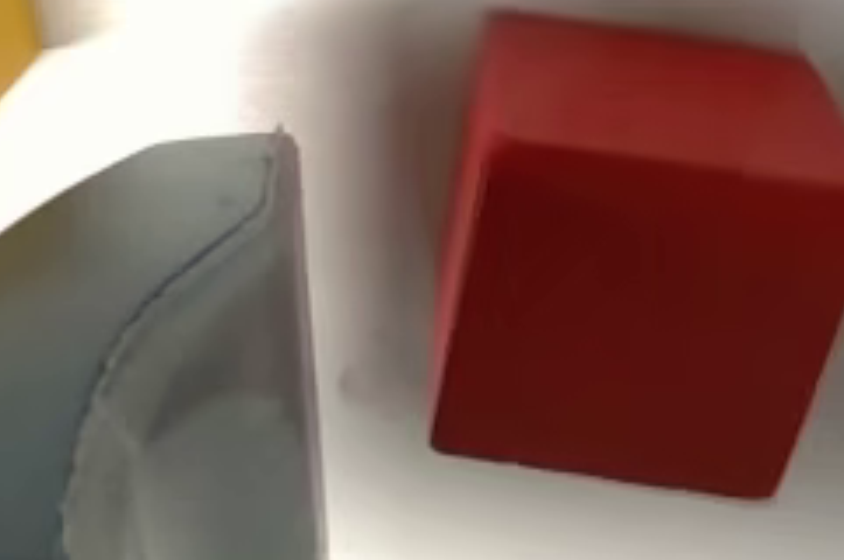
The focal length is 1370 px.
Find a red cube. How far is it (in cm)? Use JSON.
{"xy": [663, 218], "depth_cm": 13.6}
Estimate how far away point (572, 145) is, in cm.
13.4
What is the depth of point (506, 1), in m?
0.17
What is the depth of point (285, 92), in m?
0.18
